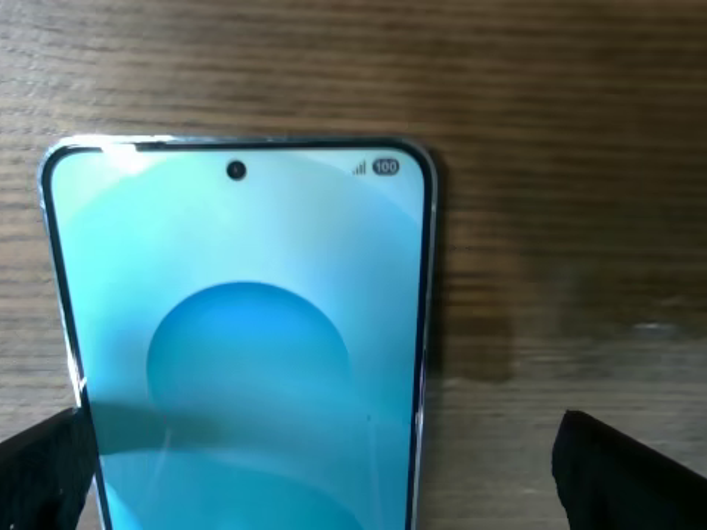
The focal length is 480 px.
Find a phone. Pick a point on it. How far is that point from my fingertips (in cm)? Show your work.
Where the fingertips would meet: at (327, 436), depth ≈ 9.5 cm
Phone: at (240, 248), depth ≈ 9.2 cm
Ahead = object depth − fingertip depth = 9.2 − 9.5 = -0.3 cm
Right of the fingertips ≈ -1.7 cm
Down from the fingertips ≈ -3.7 cm
Total distance = √(ahead² + right² + down²) = √((-0.3)² + (-1.7)² + (-3.7)²) = 4.1 cm
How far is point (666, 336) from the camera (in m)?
0.108
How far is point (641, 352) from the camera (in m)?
0.109
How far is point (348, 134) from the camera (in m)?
0.092
